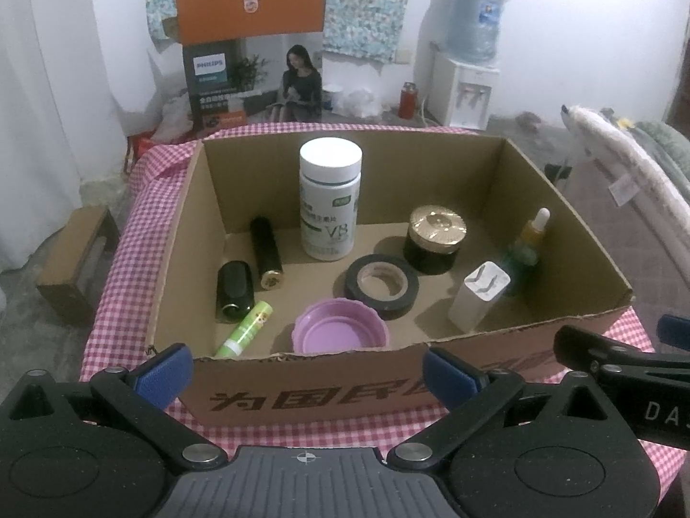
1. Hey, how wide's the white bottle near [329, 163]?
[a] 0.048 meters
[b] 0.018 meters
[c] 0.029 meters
a
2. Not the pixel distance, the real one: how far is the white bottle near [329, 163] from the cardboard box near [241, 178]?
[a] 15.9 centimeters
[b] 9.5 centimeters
b
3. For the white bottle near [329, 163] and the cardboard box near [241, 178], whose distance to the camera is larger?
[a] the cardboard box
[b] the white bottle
a
